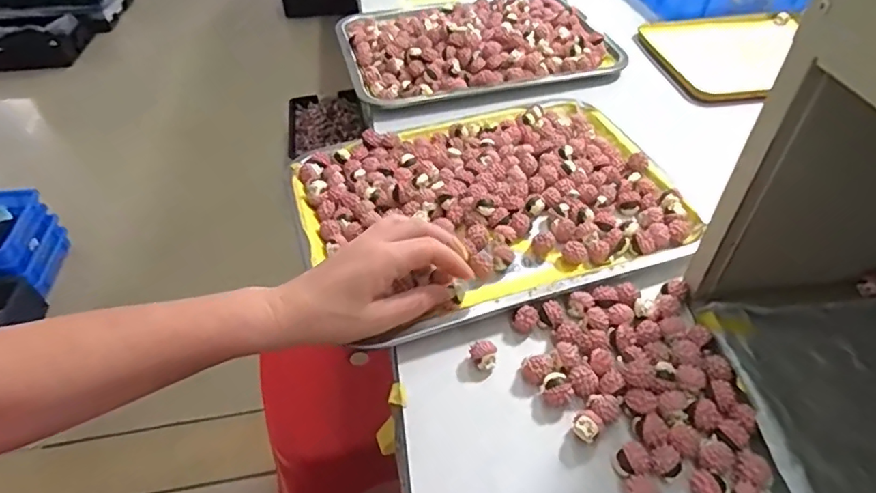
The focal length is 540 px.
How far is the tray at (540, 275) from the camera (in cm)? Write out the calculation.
Edges: (311, 265), (653, 161)
Real span ~ 33.9 cm
Apparent span = sqrt((653 - 311)**2 + (265 - 161)**2) = 357 px
Distance from the camera = focal length * real span / apparent span = 540 * 33.9 / 357 = 51.3 cm
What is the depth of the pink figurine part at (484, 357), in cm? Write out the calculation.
Edges: (483, 339), (483, 371)
Real span ~ 2.3 cm
Apparent span = 371 - 339 = 32 px
Distance from the camera = focal length * real span / apparent span = 540 * 2.3 / 32 = 38.8 cm
